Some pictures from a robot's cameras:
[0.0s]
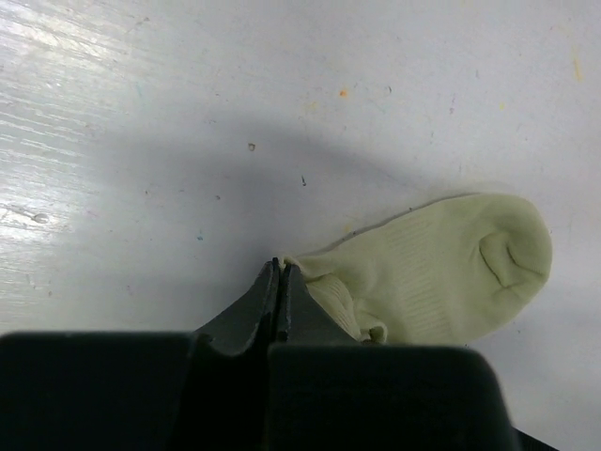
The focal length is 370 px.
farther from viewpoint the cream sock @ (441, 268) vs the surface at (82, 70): cream sock @ (441, 268)
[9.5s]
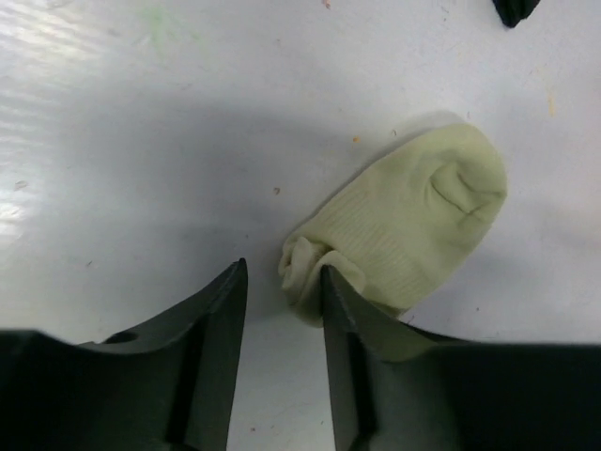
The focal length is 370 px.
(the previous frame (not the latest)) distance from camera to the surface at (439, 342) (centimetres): 19
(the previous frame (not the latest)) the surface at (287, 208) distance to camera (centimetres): 15
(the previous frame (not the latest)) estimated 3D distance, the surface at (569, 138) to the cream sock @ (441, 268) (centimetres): 11
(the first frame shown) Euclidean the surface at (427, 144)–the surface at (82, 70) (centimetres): 14
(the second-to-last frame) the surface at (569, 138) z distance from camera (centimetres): 21
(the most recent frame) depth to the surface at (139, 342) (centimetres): 7
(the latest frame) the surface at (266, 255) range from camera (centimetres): 16
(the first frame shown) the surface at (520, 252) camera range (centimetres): 19
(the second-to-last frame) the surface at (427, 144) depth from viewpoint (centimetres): 17
